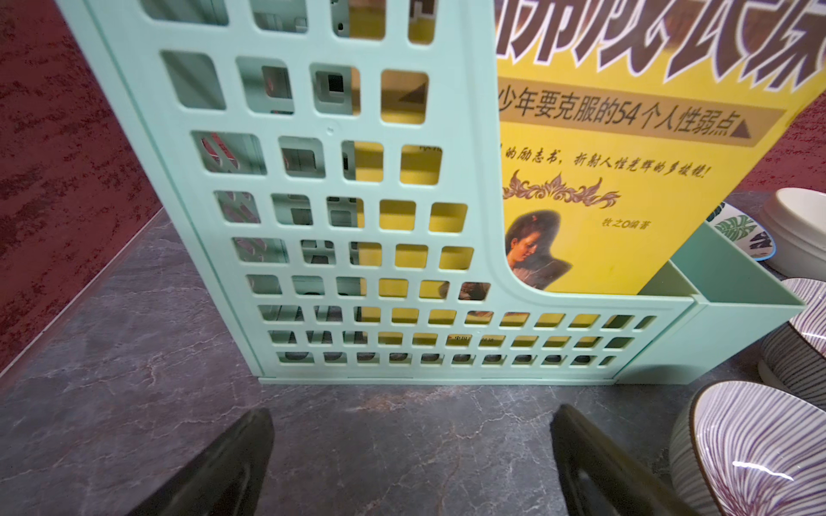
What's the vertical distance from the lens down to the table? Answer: The camera is at 199 millimetres.
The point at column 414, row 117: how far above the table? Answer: Its height is 166 millimetres.
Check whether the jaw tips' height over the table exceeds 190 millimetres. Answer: No
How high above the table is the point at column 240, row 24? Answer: It's 185 millimetres up.
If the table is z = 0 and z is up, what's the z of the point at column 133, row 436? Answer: It's 0 millimetres up.
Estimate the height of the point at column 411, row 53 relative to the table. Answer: It's 182 millimetres up.
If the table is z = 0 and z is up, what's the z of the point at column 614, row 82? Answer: It's 177 millimetres up.
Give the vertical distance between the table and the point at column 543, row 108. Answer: It's 167 millimetres up.
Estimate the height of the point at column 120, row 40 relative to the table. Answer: Its height is 179 millimetres.
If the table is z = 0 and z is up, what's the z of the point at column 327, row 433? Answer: It's 0 millimetres up.
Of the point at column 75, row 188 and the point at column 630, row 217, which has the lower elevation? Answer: It's the point at column 75, row 188.
